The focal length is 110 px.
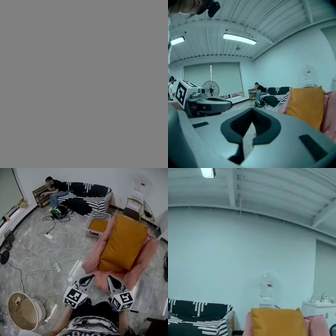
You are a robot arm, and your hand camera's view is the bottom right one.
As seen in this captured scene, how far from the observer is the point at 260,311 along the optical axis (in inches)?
26.08

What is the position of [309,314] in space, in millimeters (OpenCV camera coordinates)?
(1145, 1285, 1767)

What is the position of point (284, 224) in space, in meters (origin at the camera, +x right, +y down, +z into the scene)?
(0.758, -0.710, 2.656)

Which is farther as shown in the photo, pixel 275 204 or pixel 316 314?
pixel 275 204

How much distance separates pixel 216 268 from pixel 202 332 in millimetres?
1225

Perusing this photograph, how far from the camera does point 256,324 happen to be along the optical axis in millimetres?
574

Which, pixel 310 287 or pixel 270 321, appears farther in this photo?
pixel 310 287

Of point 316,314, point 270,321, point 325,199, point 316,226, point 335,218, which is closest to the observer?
point 270,321

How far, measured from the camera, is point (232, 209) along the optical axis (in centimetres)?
270.8

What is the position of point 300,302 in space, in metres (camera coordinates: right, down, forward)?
(1.060, 1.132, 2.077)

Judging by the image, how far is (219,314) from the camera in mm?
1933

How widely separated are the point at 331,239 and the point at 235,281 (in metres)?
2.83

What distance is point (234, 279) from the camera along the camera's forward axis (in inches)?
87.74

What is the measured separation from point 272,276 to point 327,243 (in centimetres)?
193.7

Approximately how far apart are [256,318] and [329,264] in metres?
2.81

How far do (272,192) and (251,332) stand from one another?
233.9cm

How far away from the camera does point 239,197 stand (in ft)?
8.01

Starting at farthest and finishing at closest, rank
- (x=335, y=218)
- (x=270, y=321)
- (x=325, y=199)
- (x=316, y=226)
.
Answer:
(x=316, y=226)
(x=335, y=218)
(x=325, y=199)
(x=270, y=321)

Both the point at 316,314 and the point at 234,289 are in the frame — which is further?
the point at 234,289

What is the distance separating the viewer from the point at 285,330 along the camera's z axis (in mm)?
512

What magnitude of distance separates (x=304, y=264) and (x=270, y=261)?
0.84 metres

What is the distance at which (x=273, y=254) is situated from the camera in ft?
7.88

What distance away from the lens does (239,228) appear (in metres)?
2.57
